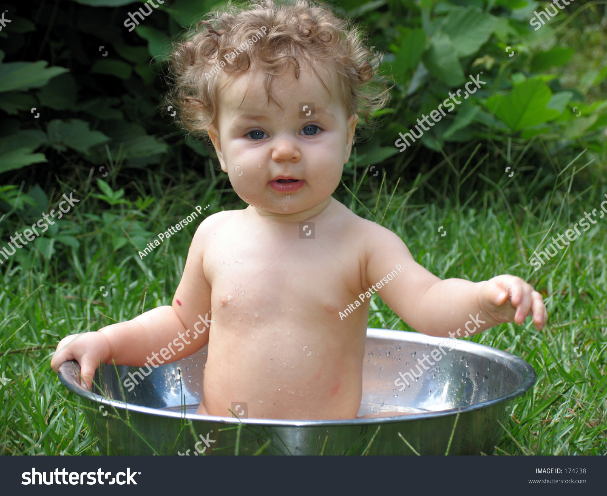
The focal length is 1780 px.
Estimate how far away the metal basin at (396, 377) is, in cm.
133.2
